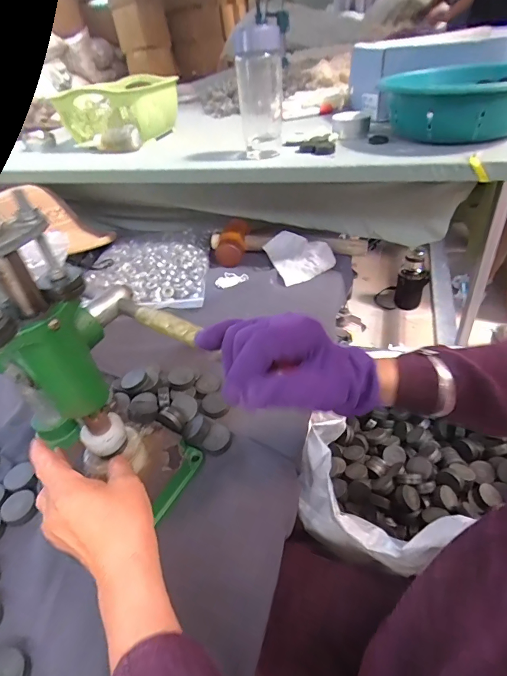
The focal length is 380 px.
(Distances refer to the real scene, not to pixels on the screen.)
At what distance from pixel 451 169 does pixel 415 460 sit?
16.31 inches

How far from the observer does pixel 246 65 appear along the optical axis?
1.934ft

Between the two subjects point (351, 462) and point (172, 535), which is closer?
point (172, 535)

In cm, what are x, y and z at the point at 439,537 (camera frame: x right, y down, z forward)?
(18.2, 19.5, 37.3)

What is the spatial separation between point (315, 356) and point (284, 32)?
2722mm

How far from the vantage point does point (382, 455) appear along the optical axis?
1.951 ft

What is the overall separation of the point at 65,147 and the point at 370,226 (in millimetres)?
731

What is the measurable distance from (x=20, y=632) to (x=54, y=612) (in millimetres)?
26

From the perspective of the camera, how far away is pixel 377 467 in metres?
0.58

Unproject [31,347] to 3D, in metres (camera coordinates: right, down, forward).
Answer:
(-0.164, 0.007, 0.282)

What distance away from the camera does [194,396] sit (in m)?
0.49

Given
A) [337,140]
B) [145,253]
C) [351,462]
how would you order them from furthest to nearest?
[145,253] > [337,140] > [351,462]

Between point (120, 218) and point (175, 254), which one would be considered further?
point (120, 218)

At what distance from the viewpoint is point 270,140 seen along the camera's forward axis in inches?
25.95

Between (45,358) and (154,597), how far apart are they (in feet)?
0.62

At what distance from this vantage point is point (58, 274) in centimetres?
28.5

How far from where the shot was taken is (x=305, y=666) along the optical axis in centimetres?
36.7

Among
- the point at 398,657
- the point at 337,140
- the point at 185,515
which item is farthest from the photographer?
the point at 337,140

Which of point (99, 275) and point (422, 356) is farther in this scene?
point (99, 275)

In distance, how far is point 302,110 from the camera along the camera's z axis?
0.91 metres

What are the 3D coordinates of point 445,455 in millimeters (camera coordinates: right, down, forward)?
(281, 172, 557)

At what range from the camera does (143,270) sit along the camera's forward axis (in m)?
0.72

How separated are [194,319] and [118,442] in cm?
29.0
